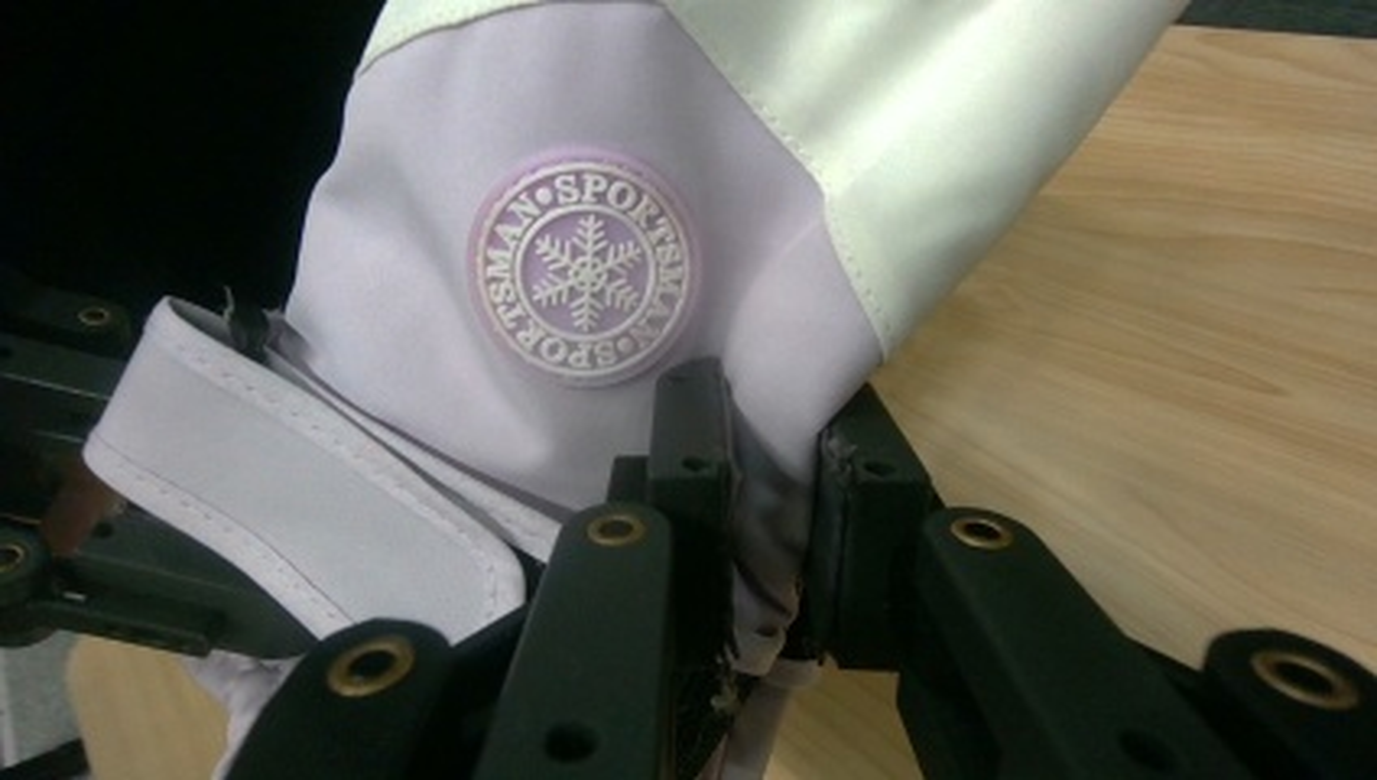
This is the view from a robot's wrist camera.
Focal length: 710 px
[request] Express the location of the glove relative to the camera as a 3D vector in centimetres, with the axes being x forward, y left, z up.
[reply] 9.4, 2.6, 0.9
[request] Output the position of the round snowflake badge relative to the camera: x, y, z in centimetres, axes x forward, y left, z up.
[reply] 9.1, 1.3, 1.6
